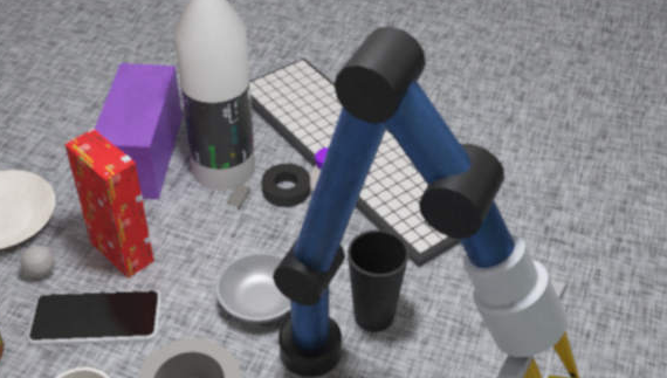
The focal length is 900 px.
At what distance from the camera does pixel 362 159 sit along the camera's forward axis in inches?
30.23

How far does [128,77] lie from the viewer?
1.242m

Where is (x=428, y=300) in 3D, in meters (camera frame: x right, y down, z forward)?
(0.116, 0.135, 1.093)

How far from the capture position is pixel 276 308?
1077 millimetres

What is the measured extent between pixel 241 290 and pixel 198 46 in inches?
11.79

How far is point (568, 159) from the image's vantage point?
4.184ft

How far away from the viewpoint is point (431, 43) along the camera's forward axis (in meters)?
1.473

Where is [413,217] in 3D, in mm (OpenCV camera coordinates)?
(105, 37, 1169)

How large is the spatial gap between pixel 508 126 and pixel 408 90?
0.652 meters

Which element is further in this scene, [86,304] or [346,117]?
[86,304]

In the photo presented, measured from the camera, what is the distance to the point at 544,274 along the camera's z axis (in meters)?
0.790

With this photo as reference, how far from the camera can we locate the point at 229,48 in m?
1.069

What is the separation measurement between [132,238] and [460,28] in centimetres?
70.6

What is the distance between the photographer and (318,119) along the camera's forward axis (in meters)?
1.310

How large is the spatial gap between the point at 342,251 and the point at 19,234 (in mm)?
469
